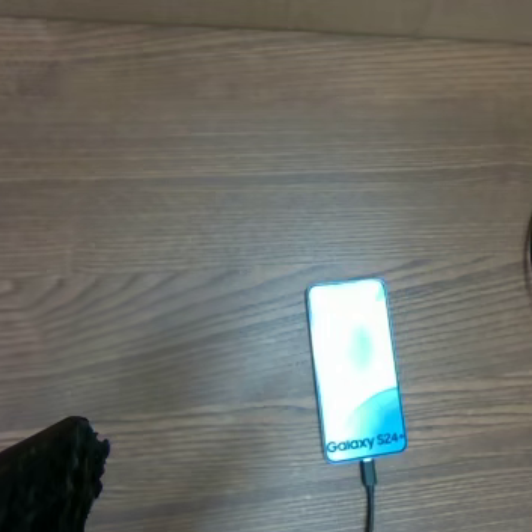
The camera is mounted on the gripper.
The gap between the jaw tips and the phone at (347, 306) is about 36.0cm.
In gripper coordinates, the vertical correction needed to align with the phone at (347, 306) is 15.7cm down.
